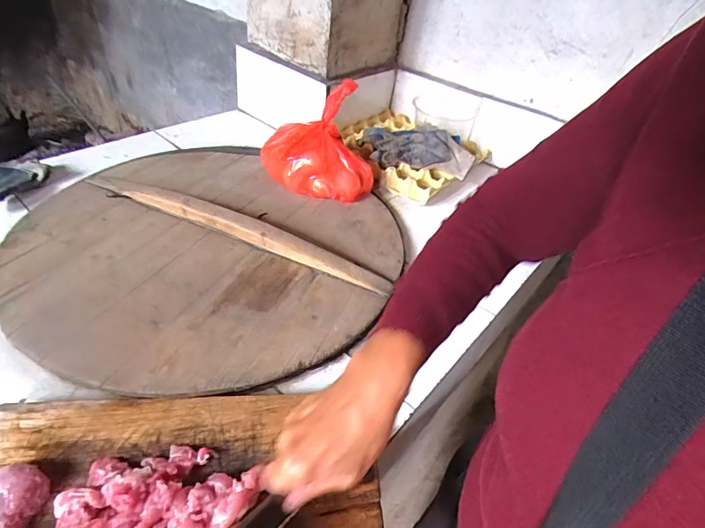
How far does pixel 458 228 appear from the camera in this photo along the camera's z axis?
0.363m

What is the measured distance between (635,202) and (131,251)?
1.997 feet

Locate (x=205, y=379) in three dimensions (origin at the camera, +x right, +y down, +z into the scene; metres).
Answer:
(-0.160, 0.126, 0.442)

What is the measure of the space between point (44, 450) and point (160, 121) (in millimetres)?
1779

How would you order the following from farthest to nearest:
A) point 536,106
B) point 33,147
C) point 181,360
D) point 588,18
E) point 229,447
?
point 33,147 → point 536,106 → point 588,18 → point 181,360 → point 229,447

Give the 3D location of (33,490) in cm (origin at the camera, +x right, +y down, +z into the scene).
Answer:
(-27.5, 19.5, 35.0)

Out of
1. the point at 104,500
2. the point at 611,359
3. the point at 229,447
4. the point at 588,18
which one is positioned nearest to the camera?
the point at 611,359

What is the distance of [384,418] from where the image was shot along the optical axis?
284mm

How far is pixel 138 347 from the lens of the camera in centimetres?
46.9

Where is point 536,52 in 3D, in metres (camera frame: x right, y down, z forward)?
(0.368, -0.422, 0.809)

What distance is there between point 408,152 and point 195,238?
458mm

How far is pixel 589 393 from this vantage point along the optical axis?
0.194 m

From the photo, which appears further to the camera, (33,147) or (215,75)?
(33,147)

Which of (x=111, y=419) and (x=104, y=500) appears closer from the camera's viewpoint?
(x=104, y=500)

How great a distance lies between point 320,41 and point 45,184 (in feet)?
1.903

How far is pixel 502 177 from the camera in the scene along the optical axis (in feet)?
1.156

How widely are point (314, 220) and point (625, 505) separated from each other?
0.579m

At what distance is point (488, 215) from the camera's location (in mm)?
346

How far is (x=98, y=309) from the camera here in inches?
19.90

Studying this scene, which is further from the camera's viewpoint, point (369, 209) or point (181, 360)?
point (369, 209)

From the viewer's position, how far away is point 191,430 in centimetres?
41.0

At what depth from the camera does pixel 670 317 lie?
0.554 feet

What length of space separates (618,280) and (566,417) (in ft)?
0.236
